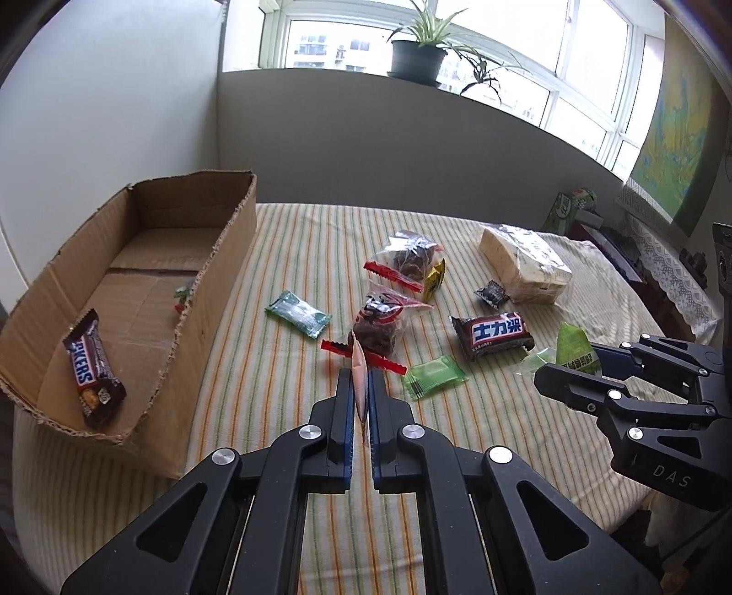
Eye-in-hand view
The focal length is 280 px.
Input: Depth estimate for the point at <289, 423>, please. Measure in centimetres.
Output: 14.6 cm.
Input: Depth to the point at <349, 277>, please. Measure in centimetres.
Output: 24.6 cm.
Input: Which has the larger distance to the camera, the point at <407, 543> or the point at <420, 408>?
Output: The point at <420, 408>.
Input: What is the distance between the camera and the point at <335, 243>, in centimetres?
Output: 27.8 cm.
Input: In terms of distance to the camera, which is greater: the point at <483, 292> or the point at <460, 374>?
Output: The point at <483, 292>.
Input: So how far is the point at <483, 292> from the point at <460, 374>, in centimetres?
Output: 9.8 cm.
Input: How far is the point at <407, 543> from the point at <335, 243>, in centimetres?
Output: 25.7 cm.
